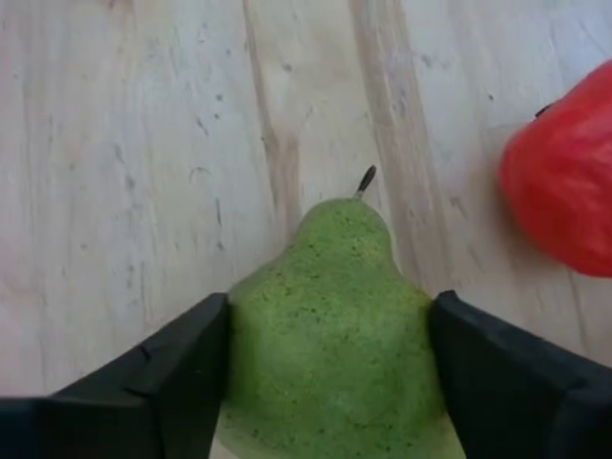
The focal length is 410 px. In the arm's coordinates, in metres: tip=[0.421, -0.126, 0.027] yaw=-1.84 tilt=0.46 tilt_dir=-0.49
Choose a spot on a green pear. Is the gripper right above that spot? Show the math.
Green pear: at (337, 334)
Going straight down, the gripper lands at: (323, 306)
Gap right in the picture ≈ -0.001 m
Gap up in the picture ≈ -0.005 m
Picture right, in the arm's axes = (cos(yaw), sin(yaw)) = (cos(-1.84), sin(-1.84)) = (-0.266, -0.964)
Picture up, in the arm's axes = (-sin(yaw), cos(yaw)) = (0.964, -0.266)
Move = gap right × picture right + gap up × picture up = -0.001 × (-0.266, -0.964) + (-0.005) × (0.964, -0.266) = (-0.005, 0.002) m
New position = tip + move = (0.421, -0.126) + (-0.005, 0.002) = (0.416, -0.124) m
Length of the move = √((-0.005)² + 0.002²) = 0.005 m
Lined up (within 0.02 m)? 0.005 < 0.02, so yes
